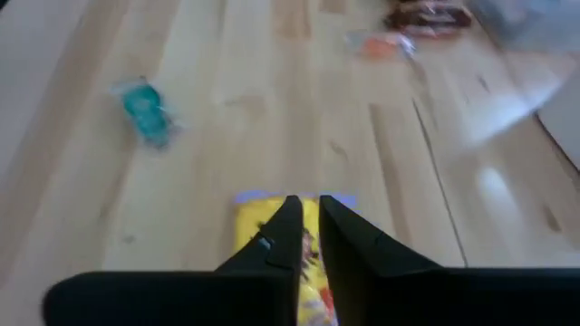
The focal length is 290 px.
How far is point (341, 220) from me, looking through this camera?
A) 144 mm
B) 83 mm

B) 83 mm

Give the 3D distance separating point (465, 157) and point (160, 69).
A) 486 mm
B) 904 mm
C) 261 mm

C) 261 mm

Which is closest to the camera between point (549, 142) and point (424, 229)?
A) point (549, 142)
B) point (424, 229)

B) point (424, 229)

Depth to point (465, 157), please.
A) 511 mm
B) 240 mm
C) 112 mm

B) 240 mm

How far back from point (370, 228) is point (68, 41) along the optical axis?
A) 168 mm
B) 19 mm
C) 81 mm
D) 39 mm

A) 168 mm

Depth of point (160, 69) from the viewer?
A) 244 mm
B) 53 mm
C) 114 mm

A) 244 mm

